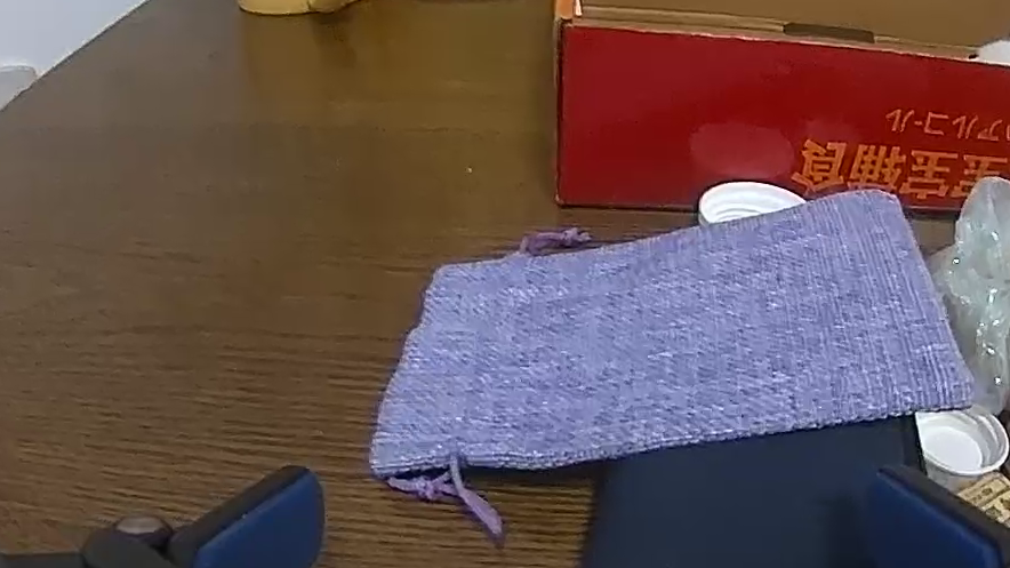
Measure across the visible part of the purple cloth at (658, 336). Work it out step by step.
Actual span ~ 14.1 cm
Opposite edges: (395, 376), (936, 295)
Apparent span = sqrt((936 - 395)**2 + (376 - 295)**2) = 547 px
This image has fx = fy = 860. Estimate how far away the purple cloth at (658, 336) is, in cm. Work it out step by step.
Distance from the camera = focal length * actual span / apparent span = 860 * 14.1 / 547 = 22.2 cm
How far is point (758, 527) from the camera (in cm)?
16.0
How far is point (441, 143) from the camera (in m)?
0.355
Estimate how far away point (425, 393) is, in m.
0.215
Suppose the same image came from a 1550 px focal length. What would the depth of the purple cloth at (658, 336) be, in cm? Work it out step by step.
Distance from the camera = focal length * actual span / apparent span = 1550 * 14.1 / 547 = 40.0 cm
